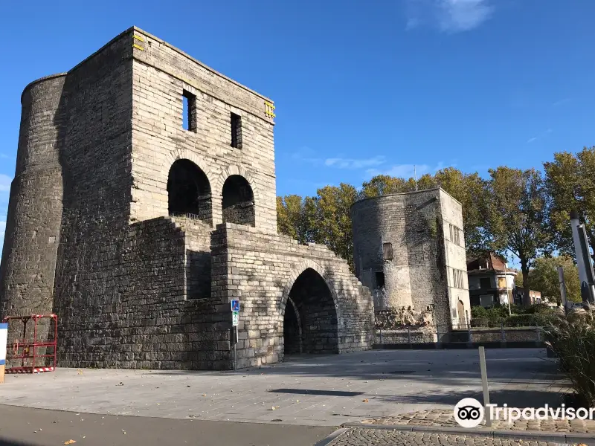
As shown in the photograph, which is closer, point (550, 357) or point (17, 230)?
point (550, 357)

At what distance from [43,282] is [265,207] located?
30.2ft

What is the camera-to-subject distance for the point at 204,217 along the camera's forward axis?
1921 centimetres

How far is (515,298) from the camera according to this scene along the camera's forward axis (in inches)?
2813

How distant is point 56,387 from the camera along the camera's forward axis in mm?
11302

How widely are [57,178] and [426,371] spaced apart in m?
15.6

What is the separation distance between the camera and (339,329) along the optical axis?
19.0 meters

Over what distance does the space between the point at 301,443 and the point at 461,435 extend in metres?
1.72

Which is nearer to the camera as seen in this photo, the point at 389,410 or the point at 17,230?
the point at 389,410

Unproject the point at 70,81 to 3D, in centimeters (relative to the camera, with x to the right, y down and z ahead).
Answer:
(-940, -586, 2053)

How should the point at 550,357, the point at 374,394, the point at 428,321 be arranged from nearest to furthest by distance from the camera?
the point at 374,394, the point at 550,357, the point at 428,321

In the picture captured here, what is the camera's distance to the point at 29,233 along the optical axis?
1943 cm

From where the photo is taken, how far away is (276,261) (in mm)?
16410

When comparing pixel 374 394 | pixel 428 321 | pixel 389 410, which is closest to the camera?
pixel 389 410

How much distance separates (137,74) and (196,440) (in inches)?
595

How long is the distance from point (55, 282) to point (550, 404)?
17.2 metres

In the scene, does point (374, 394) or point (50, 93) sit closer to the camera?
point (374, 394)

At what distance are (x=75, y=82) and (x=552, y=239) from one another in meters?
34.5

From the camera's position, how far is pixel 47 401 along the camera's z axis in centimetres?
907

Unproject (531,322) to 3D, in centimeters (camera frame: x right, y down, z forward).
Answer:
(1425, 605, 3089)

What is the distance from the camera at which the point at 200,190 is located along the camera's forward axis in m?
19.7

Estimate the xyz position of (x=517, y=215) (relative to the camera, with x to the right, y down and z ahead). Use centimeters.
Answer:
(1706, -60, 3933)

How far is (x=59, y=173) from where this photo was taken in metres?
19.6
